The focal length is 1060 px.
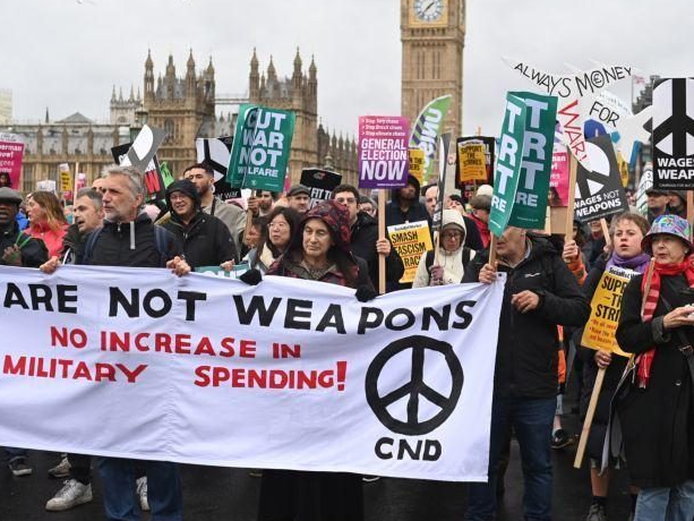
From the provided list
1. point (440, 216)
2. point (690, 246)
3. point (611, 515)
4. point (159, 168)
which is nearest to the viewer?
point (690, 246)

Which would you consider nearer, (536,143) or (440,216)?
(536,143)

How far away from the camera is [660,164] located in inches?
287

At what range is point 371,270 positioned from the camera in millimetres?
9210

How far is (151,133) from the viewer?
10.6 metres

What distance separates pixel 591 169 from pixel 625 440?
3773 mm

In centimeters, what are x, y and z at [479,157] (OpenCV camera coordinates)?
(159, -123, 1265)

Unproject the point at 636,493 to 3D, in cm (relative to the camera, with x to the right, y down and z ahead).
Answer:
(178, 143, 655)

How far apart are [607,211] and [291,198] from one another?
282 centimetres

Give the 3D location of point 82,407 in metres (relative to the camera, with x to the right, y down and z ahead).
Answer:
(-1.48, 0.82, 5.98)

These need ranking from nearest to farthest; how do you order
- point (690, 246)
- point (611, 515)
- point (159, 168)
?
1. point (690, 246)
2. point (611, 515)
3. point (159, 168)

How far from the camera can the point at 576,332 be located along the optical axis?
905 cm

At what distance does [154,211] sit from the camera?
28.9 feet

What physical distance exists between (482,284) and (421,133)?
10281 millimetres

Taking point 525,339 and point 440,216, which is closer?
point 525,339

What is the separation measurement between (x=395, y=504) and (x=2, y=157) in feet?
27.9

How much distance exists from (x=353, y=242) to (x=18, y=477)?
328 centimetres

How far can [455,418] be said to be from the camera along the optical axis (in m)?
5.60

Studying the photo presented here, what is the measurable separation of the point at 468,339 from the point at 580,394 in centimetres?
435

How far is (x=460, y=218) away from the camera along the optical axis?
8649mm

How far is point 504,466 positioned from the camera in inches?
275

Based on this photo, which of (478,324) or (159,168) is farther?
(159,168)

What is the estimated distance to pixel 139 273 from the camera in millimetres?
5947
